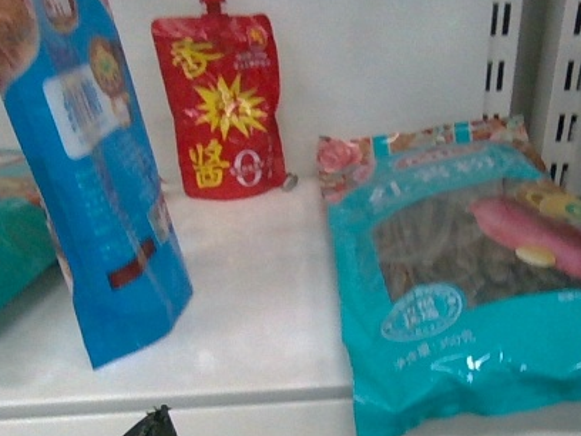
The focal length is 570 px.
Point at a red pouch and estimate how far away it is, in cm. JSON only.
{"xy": [221, 93], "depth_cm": 48.4}
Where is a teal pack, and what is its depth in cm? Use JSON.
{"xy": [527, 265], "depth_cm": 29.0}
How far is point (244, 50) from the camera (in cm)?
47.0
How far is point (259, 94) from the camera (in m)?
0.492
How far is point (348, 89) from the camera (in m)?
0.534
